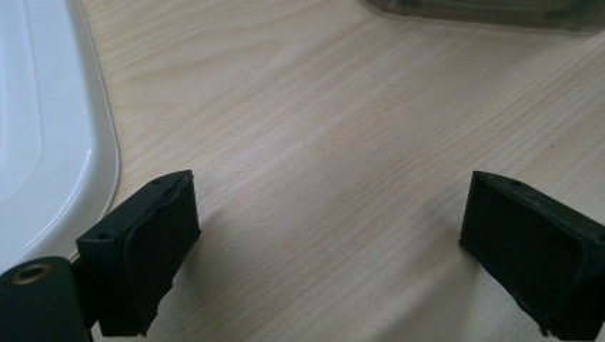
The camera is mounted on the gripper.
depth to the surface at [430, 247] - 0.103 m
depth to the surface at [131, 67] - 0.139 m
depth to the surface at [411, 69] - 0.138 m
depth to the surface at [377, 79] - 0.136 m
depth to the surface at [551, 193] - 0.112 m
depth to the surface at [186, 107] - 0.129 m
